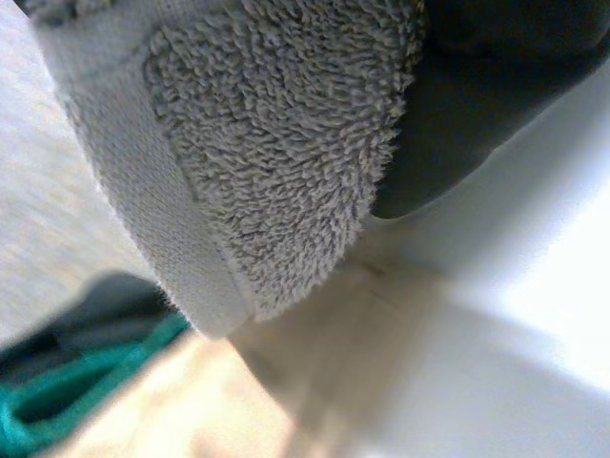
**Question:** Depth of pixel <124, 380> from the viewer?
[a] 19.7 centimetres
[b] 34.4 centimetres
[c] 11.3 centimetres
**Answer:** [a] 19.7 centimetres

**Question:** Depth of pixel <223, 376> from the viewer?
[a] 18.0 centimetres
[b] 8.5 centimetres
**Answer:** [a] 18.0 centimetres

**Question:** Depth of pixel <17, 372> from the viewer?
[a] 15.4 centimetres
[b] 29.1 centimetres
**Answer:** [b] 29.1 centimetres

**Question:** Depth of pixel <34, 210> from the viewer?
[a] 17.4 centimetres
[b] 90.2 centimetres
[c] 52.1 centimetres
[d] 30.1 centimetres
**Answer:** [c] 52.1 centimetres

**Question:** Depth of pixel <135, 266> from the viewer?
[a] 58.2 centimetres
[b] 27.4 centimetres
**Answer:** [a] 58.2 centimetres

**Question:** Depth of pixel <70, 390> from the viewer?
[a] 22.0 centimetres
[b] 45.1 centimetres
**Answer:** [a] 22.0 centimetres

**Question:** What distance separates pixel <526, 301> from the camera?
[a] 23.4 centimetres
[b] 34.0 centimetres
[c] 11.1 centimetres
[d] 16.1 centimetres
**Answer:** [d] 16.1 centimetres

